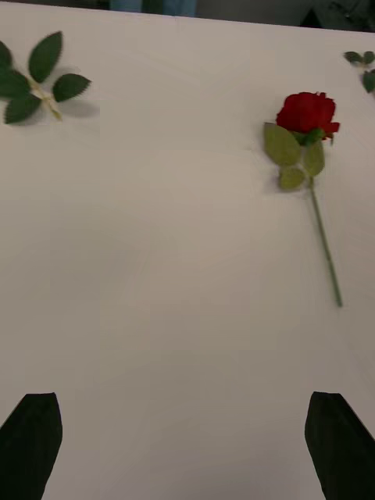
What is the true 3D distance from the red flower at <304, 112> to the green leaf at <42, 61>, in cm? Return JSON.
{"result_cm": 33.5}

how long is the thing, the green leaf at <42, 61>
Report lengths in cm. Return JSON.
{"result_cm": 5.6}

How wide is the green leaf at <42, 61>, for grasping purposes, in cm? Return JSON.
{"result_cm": 2.9}

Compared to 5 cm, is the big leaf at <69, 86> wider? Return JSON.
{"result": false}

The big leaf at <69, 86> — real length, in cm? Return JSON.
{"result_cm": 3.8}

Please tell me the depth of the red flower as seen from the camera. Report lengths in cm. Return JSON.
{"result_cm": 42.4}

